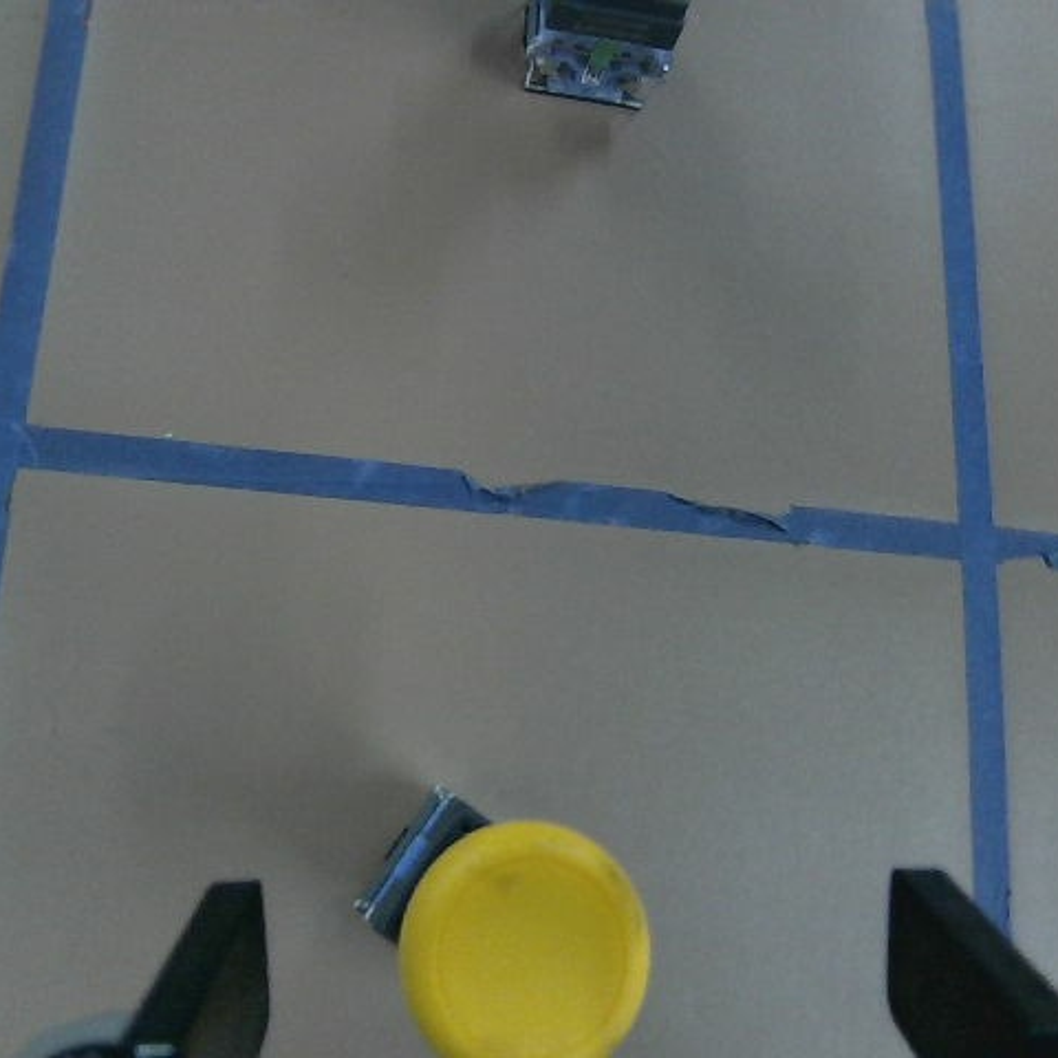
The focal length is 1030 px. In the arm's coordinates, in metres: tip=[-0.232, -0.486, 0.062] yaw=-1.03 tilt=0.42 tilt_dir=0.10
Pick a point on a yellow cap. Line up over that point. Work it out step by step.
Yellow cap: pixel (525, 937)
Spot straight below the gripper: (569, 898)
Offset right in the picture ≈ -0.009 m
Offset up in the picture ≈ -0.005 m
Picture right, in the arm's axes = (cos(yaw), sin(yaw)) = (cos(-1.03), sin(-1.03)) = (0.515, -0.857)
Picture up, in the arm's axes = (-sin(yaw), cos(yaw)) = (0.857, 0.515)
Move = offset right × picture right + offset up × picture up = -0.009 × (0.515, -0.857) + (-0.005) × (0.857, 0.515) = (-0.009, 0.005) m
Target = tip + move = (-0.232, -0.486) + (-0.009, 0.005) = (-0.241, -0.481) m
Length of the move = √((-0.009)² + 0.005²) = 0.010 m
Lined up before moving (within 0.02 m)? 0.010 < 0.02, so yes
